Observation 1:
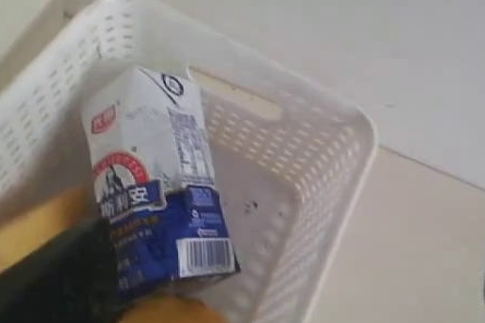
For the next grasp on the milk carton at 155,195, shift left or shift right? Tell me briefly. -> Left, no doubt.
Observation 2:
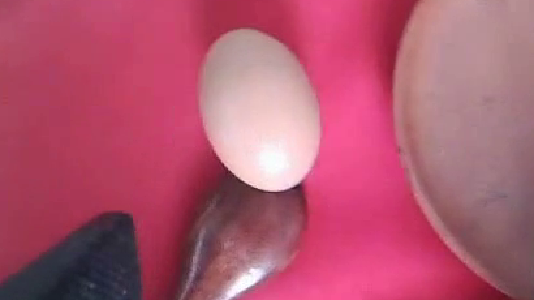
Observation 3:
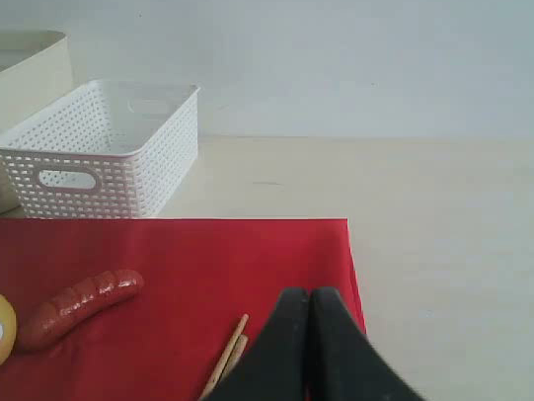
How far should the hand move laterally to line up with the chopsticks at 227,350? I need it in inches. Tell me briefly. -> 2.2 in left, more or less.
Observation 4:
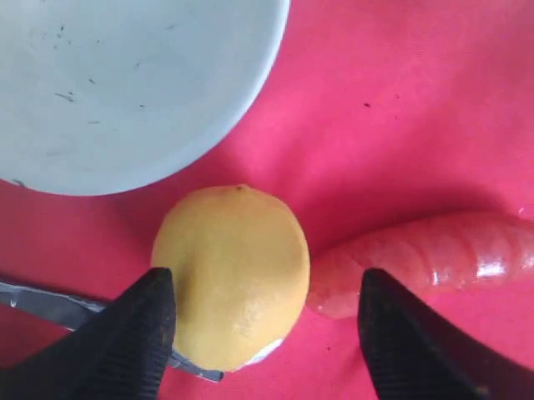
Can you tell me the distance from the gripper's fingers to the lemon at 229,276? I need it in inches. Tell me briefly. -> Approximately 0.6 in.
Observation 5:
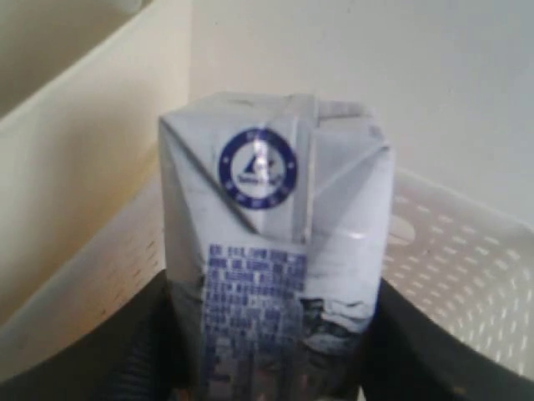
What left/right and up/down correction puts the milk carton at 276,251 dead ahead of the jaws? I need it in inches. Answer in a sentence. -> The move is 0.0 in right and 1.4 in up.
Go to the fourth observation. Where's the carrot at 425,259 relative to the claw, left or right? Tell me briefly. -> Right.
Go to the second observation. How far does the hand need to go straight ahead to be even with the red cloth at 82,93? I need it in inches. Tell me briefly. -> Close to 5.4 in.
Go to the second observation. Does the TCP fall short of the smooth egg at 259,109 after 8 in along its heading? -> no
